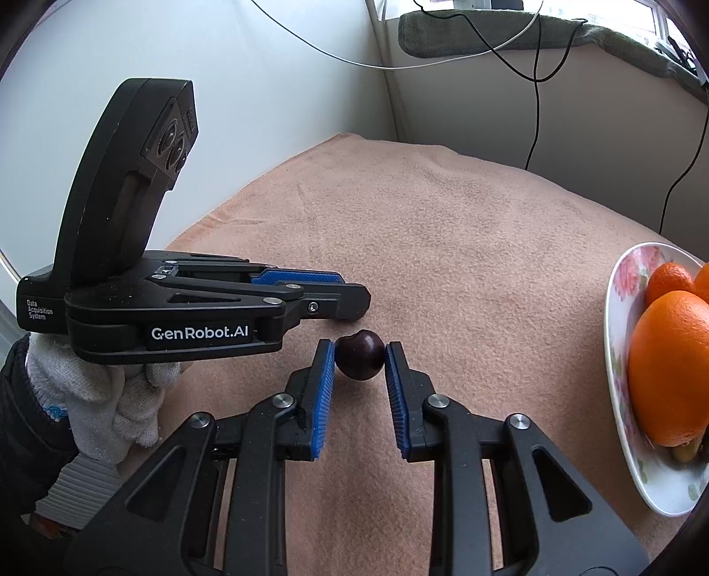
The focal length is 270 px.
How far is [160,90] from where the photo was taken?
0.191 ft

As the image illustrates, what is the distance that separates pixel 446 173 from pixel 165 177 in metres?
0.239

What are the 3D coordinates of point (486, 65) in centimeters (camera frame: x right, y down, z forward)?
(18.2, -29.9, 25.9)

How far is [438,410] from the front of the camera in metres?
0.072

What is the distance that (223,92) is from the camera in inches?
9.22

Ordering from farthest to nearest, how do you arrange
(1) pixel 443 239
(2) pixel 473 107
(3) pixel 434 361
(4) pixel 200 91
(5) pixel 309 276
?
(2) pixel 473 107
(4) pixel 200 91
(1) pixel 443 239
(5) pixel 309 276
(3) pixel 434 361

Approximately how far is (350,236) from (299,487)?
180 mm

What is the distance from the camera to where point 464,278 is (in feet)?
0.538

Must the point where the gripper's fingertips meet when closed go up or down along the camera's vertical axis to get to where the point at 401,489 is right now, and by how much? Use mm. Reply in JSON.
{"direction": "down", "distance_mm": 56}

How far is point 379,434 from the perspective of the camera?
0.115 meters

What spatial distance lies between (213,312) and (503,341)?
13.8 cm

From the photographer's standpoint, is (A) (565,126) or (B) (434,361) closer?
(B) (434,361)

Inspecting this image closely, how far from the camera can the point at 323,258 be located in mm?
207

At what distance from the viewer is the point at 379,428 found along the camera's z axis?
11.7cm

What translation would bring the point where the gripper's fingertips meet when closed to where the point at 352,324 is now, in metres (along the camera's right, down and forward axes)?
(-0.004, -0.010, 0.034)

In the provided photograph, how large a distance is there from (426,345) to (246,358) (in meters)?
0.111

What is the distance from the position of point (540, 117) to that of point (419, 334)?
348 millimetres

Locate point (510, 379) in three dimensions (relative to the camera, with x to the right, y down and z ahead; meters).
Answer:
(0.079, 0.051, 0.116)

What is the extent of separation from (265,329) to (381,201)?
0.180 meters

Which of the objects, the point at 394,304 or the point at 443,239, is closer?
the point at 394,304

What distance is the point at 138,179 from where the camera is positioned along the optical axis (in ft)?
0.230

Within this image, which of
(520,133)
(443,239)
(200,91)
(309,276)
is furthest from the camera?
(520,133)

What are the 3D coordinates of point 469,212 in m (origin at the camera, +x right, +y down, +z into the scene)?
(0.091, -0.054, 0.202)

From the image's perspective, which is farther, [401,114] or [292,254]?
[401,114]

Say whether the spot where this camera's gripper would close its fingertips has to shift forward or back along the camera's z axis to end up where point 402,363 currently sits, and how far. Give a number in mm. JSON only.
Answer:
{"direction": "back", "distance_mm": 29}

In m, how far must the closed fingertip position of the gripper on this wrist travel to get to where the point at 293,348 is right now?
0.049

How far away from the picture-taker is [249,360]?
6.25 inches
